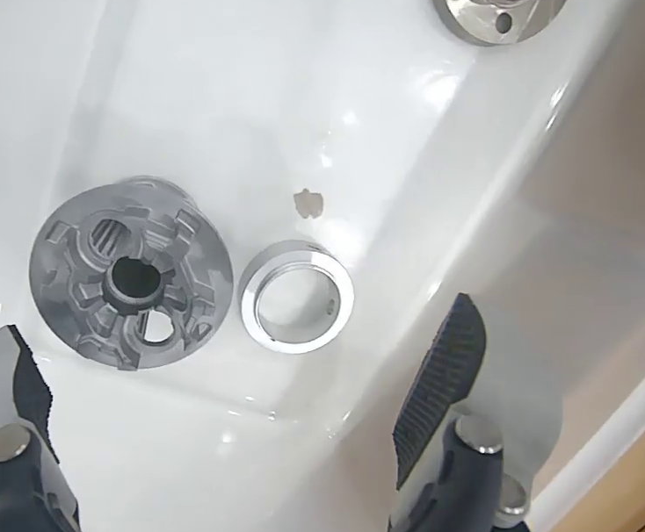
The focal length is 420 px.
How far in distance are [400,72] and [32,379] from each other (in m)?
0.164

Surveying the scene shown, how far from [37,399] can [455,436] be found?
9.0 cm

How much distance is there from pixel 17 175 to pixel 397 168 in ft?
0.501

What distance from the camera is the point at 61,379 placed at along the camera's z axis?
17.8cm

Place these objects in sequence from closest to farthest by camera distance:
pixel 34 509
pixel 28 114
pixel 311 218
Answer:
pixel 34 509 < pixel 28 114 < pixel 311 218

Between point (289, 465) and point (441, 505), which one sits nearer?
point (441, 505)

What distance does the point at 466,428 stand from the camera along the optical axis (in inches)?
3.08

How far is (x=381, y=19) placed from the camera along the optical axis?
0.536 ft

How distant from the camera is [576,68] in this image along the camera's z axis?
0.185 m

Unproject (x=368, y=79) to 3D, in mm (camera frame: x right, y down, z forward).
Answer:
(17, -72, 170)

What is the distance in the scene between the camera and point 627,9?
17.8 cm

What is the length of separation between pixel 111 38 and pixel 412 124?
120mm

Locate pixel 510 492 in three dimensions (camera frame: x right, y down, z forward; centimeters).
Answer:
(3.4, 4.1, 8.0)

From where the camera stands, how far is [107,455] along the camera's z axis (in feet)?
0.657

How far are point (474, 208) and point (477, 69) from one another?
5.8cm

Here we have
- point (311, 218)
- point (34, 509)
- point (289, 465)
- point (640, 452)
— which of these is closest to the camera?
point (34, 509)

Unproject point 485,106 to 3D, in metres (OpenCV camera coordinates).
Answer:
(0.067, -0.066, 0.188)

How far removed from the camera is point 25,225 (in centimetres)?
15.1

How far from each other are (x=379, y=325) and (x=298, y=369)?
0.046m

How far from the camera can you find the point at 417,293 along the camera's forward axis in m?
0.210

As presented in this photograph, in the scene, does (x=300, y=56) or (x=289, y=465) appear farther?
(x=289, y=465)

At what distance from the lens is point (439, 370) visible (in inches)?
3.84

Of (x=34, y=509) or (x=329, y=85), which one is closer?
(x=34, y=509)
